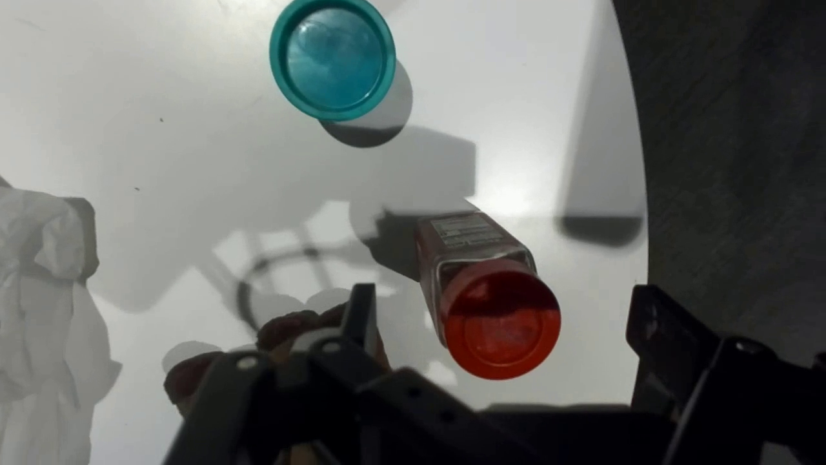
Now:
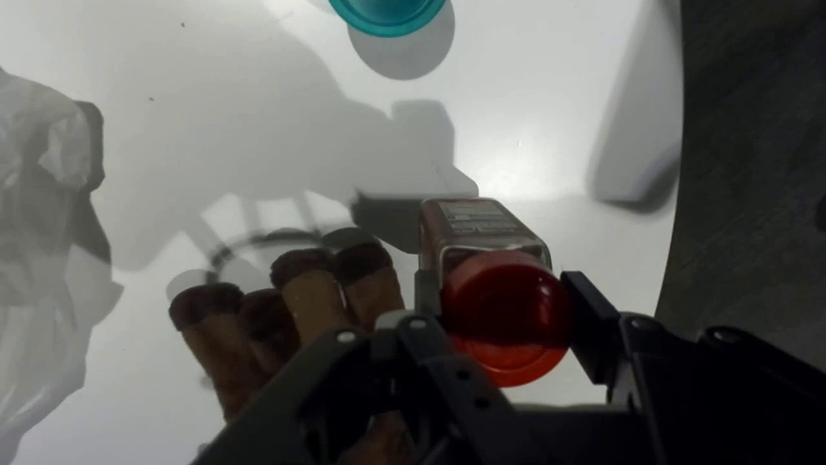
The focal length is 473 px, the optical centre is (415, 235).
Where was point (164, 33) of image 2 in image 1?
[145, 128]
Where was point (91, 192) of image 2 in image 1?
[87, 279]
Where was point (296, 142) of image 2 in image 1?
[275, 215]
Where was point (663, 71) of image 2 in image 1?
[617, 116]
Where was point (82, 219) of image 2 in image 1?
[80, 304]
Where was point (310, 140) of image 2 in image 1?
[288, 212]
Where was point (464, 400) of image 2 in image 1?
on the gripper
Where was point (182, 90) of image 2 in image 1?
[165, 178]
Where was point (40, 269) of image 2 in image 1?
[41, 358]
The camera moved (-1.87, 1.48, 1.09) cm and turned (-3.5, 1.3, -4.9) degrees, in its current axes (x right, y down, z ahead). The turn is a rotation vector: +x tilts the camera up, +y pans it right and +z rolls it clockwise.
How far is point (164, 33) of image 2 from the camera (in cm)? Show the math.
Same point in image 1: (145, 128)
Lens distortion: small
Corrected for the turn = (145, 128) rotated by (3.5, -1.3, 4.9) degrees = (137, 72)
Shift in y = 72 - 33 = 39 px
Pixels from centre = 72 - 235 = -163 px
Depth = (focal length × move down - pixels from centre × move ahead) / shift = (473 × 1.48 - (-163) × 1.09) / 39 = (700.04 - (-177.67)) / 39 = 877.71 / 39 = 22.5 cm
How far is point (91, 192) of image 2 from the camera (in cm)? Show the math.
Same point in image 1: (87, 279)
Lens distortion: small
Corrected for the turn = (87, 279) rotated by (3.5, -1.3, 4.9) degrees = (70, 222)
Shift in y = 222 - 192 = 30 px
Pixels from centre = 222 - 235 = -13 px
Depth = (focal length × move down - pixels from centre × move ahead) / shift = (473 × 1.48 - (-13) × 1.09) / 30 = (700.04 - (-14.17)) / 30 = 714.21 / 30 = 23.8 cm
